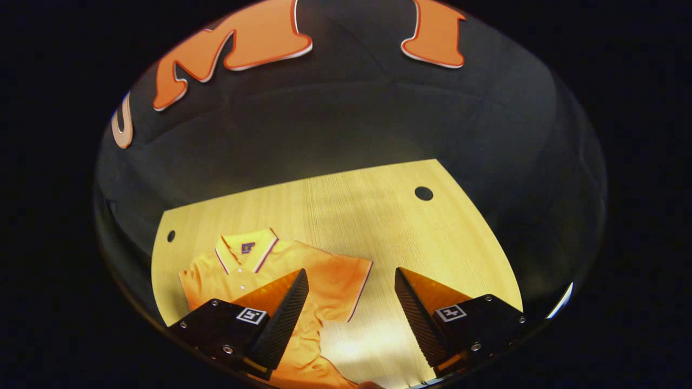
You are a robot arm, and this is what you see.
(1) Which lies at a shorter distance from the camera: the spot at pixel column 470, row 147 or the spot at pixel column 362, row 240?
Solution: The spot at pixel column 362, row 240
(2) how far past the spot at pixel column 441, row 270 is the spot at pixel column 372, row 136, depth-wise
Measure in centimeters. No need to be exact.
Solution: 11 cm
(3) Which of the spot at pixel column 278, row 254 and the spot at pixel column 458, row 147 is at the front, depth-wise?
Solution: The spot at pixel column 278, row 254
(4) So how far away from us is the spot at pixel column 429, row 308 in this picture, in centimeters? No need to be exact.
Solution: 7 cm
